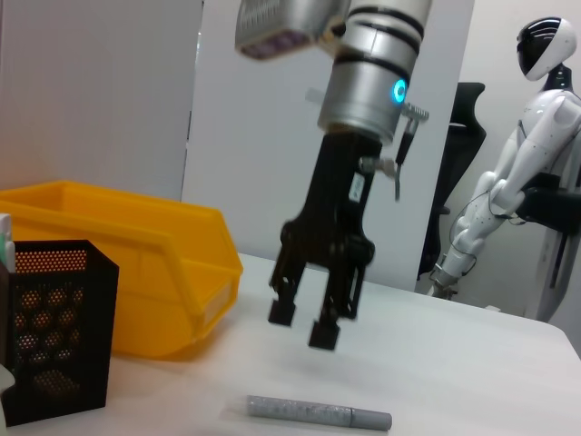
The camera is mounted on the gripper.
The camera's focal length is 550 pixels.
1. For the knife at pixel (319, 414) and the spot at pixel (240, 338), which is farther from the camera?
the spot at pixel (240, 338)
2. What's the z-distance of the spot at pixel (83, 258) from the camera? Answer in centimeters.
about 44.6 centimeters
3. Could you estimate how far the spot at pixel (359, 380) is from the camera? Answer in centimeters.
about 51.9 centimeters
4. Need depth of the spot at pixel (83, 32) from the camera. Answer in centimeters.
about 60.5 centimeters
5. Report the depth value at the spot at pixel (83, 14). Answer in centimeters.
about 60.1 centimeters
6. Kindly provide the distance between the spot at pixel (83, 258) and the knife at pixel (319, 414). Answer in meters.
about 0.223 meters
